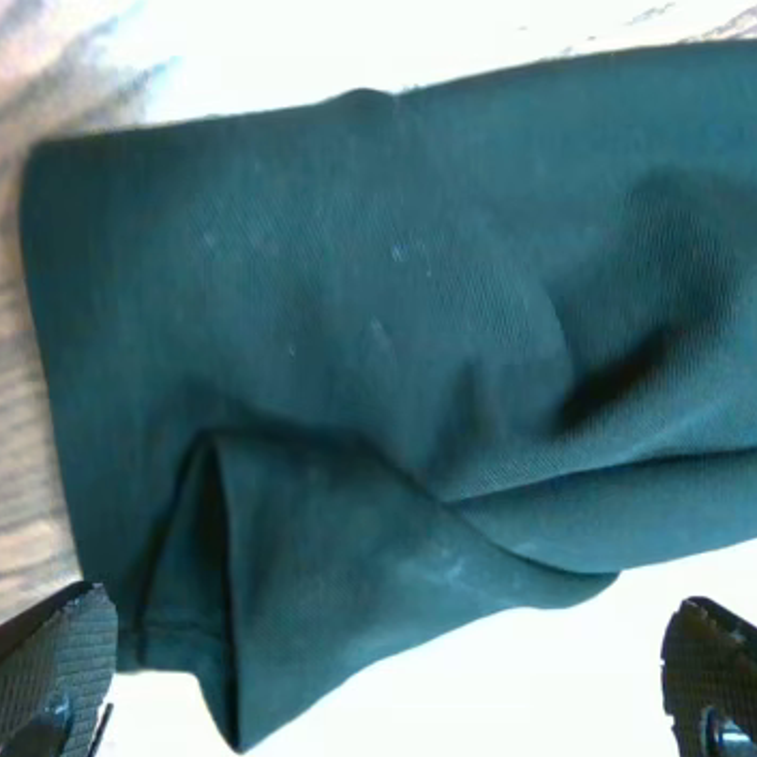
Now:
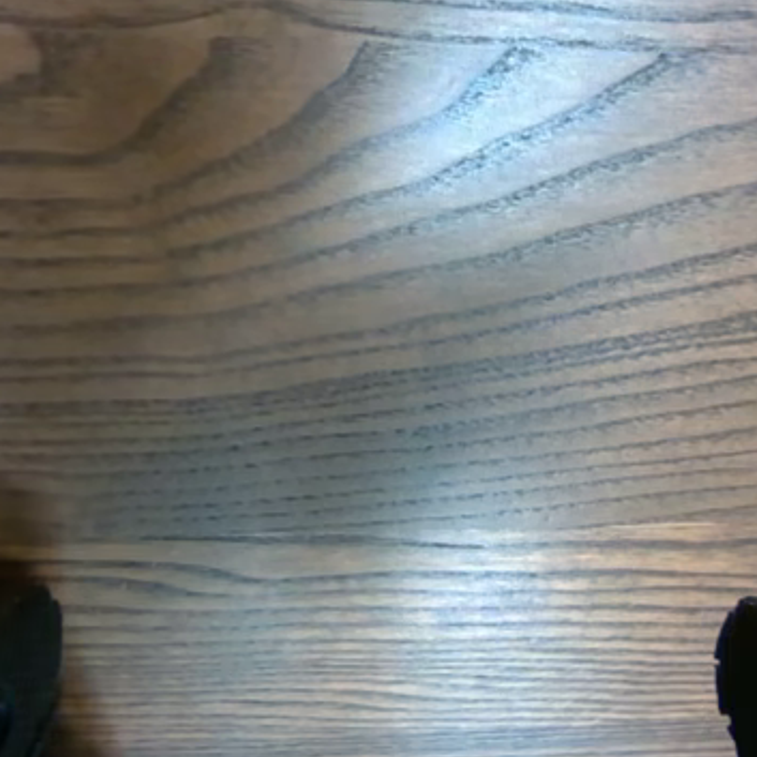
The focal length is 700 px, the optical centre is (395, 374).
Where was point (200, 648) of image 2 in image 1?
out of view
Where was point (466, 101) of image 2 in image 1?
[24, 5]
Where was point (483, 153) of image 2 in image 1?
[66, 56]
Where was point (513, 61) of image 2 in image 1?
out of view
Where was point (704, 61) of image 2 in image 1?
out of view
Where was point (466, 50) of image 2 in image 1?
out of view
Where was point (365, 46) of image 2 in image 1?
out of view
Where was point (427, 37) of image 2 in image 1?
out of view
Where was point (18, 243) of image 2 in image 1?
out of view
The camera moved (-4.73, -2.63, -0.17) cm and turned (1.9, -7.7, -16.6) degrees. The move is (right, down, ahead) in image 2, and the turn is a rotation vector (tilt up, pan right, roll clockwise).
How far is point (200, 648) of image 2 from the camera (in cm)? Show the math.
Same point in image 1: out of view, so can't triangulate
Depth: about 19.7 cm
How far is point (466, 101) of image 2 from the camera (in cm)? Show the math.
Same point in image 1: (24, 5)
Lens distortion: small
Corrected for the turn = (24, 5) rotated by (-1.9, 7.7, 16.6) degrees = (248, -20)
Parallax in x = 248 - 466 = -218 px
Pixels from centre = 248 - 395 = -147 px
Depth = (focal length * move right - pixels from centre * move ahead) / parallax = (700 * (-4.73) - (-147) * (-0.17)) / (-218) = (-3311 - 24.99) / (-218) = -3335.99 / (-218) = 15.3 cm
